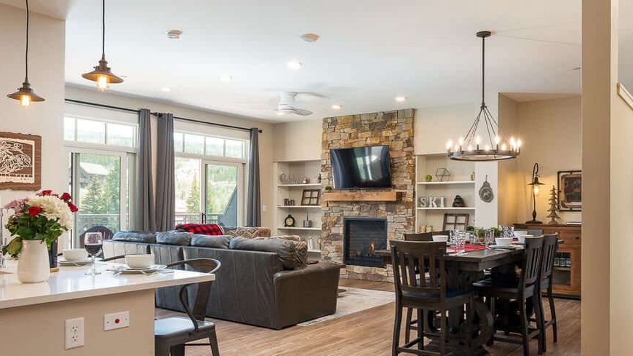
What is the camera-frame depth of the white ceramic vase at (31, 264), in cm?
235.0
